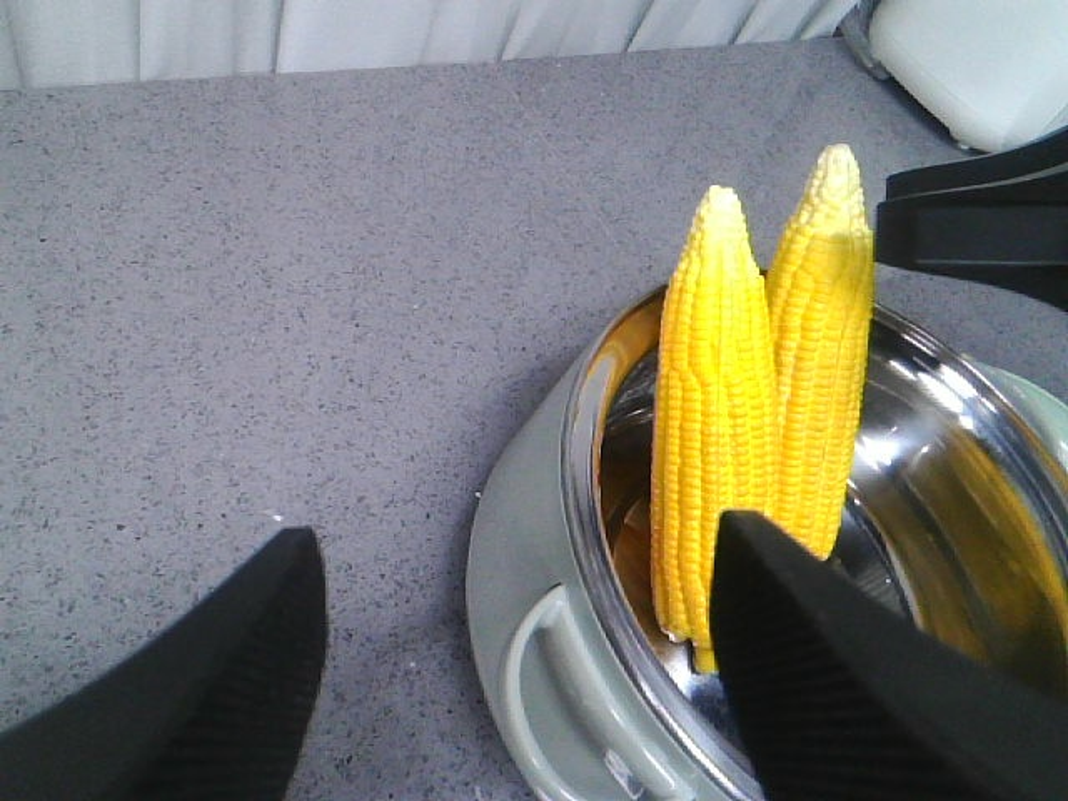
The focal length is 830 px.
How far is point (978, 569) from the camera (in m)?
0.380
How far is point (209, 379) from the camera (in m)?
0.405
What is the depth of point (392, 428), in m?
0.423
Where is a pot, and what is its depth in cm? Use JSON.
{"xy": [955, 516], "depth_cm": 38.7}
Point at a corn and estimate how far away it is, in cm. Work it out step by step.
Location: (713, 438)
Endpoints: (704, 671), (725, 189)
Size in pixels = sqrt((725 - 704)^2 + (671 - 189)^2) = 482 px
Actual size ≈ 19.3 cm
Distance from the camera = focal length * actual size / size in pixels = 830 * 19.3 / 482 = 33.2 cm
